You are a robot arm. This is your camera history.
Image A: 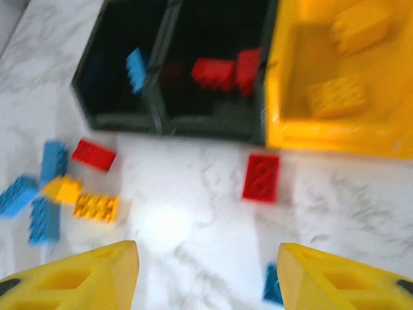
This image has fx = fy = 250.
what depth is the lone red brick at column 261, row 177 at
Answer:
About 0.250 m
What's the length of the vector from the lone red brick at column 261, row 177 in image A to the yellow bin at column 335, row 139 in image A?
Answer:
About 0.074 m
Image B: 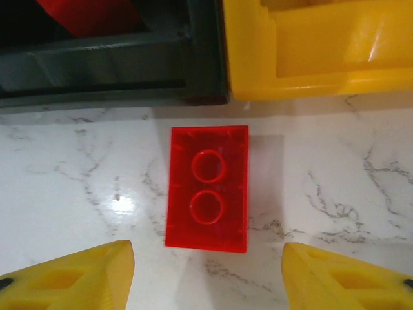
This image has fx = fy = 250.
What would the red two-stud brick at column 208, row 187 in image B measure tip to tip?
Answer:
About 0.047 m
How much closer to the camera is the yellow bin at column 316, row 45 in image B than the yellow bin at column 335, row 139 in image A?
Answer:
0.138 m
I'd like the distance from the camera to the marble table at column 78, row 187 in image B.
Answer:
About 0.137 m
